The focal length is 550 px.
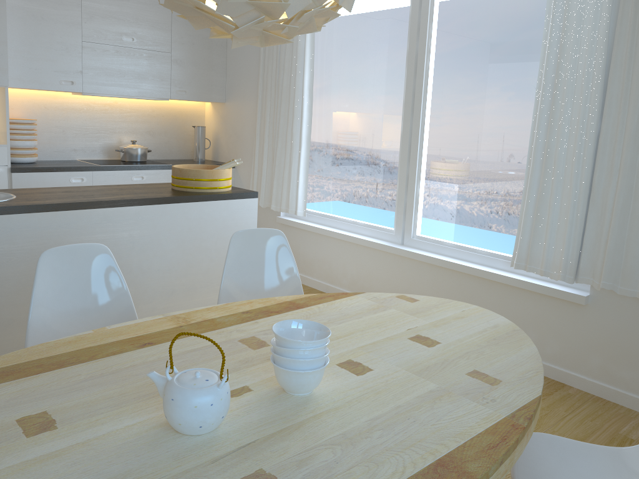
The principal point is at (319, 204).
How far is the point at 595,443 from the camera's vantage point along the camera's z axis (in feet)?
8.41

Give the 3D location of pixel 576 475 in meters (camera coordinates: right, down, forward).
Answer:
(0.73, 0.77, 1.58)

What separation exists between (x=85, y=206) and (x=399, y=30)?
2.49 metres

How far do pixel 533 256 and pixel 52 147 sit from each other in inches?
160

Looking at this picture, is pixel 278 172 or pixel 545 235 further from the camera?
pixel 278 172

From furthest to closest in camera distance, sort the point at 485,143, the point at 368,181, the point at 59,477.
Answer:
the point at 368,181 > the point at 485,143 > the point at 59,477

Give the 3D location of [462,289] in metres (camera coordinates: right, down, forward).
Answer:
(0.94, 0.56, 3.64)

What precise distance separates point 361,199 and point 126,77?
2343mm

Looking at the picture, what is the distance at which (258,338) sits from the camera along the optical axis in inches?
68.1

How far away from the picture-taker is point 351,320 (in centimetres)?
193

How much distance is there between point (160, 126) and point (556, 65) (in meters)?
3.85

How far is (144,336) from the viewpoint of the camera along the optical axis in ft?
5.59

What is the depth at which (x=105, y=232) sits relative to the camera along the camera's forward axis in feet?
9.44

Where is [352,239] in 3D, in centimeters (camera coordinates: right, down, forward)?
(25, 27, 429)

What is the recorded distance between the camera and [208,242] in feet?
10.9

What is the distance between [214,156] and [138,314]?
2920 millimetres

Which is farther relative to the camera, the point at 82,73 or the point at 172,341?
the point at 82,73

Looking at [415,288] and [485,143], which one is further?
[415,288]

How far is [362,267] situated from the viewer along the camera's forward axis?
4291 millimetres

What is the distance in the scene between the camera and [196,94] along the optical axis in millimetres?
5328

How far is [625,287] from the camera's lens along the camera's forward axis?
9.21 feet

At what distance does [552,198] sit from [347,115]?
1881mm

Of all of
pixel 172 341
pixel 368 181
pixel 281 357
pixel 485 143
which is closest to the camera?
pixel 172 341
